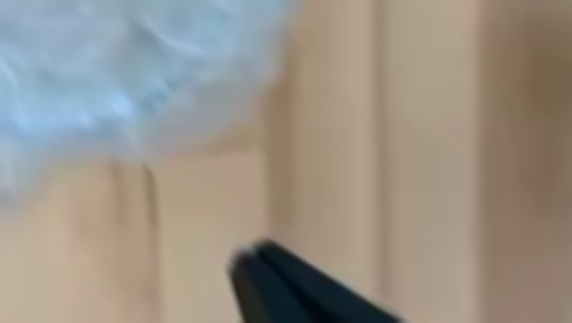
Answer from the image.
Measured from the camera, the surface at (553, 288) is 0.338 m away.
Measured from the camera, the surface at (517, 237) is 0.326 m away.
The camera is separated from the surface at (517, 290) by 0.333 m.
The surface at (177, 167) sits 0.273 m from the camera.
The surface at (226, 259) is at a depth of 0.288 m.
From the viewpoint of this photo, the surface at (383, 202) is 0.303 m away.
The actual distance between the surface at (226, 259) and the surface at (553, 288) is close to 0.142 m.
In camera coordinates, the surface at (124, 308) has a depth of 0.280 m.
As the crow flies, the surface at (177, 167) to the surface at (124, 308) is 0.059 m.
